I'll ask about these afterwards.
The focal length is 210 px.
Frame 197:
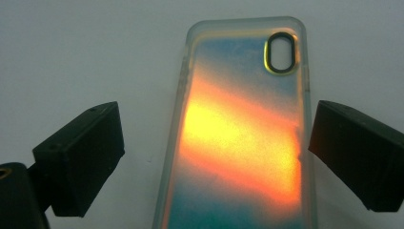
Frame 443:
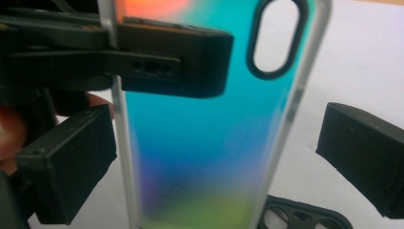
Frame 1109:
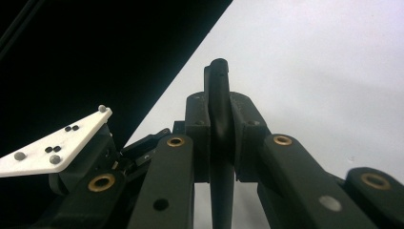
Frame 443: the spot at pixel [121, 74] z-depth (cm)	6
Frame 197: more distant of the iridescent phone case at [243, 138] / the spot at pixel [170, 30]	spot at pixel [170, 30]
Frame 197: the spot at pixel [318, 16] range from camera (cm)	14
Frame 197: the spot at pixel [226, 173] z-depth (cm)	11
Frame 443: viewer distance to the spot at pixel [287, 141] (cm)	20
